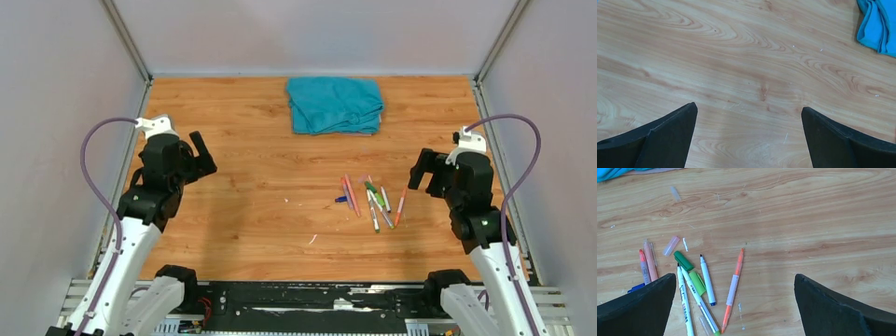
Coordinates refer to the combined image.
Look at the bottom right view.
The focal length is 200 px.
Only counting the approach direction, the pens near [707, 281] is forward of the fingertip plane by 92 millimeters.
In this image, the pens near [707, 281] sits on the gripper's left.
